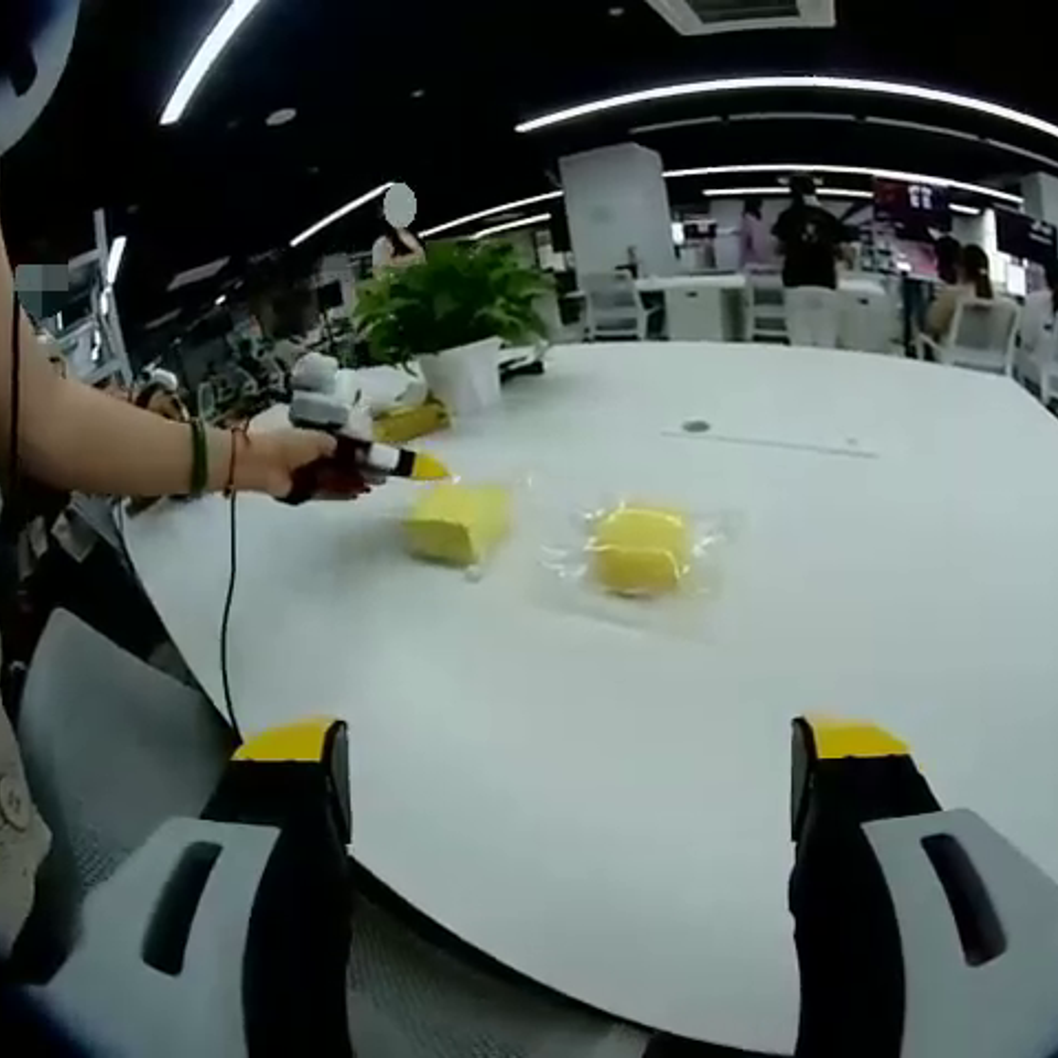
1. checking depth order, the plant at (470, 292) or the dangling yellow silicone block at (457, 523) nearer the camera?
the dangling yellow silicone block
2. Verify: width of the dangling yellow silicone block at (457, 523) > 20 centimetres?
no
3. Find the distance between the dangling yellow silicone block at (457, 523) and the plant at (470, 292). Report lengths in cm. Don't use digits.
fifty-one centimetres
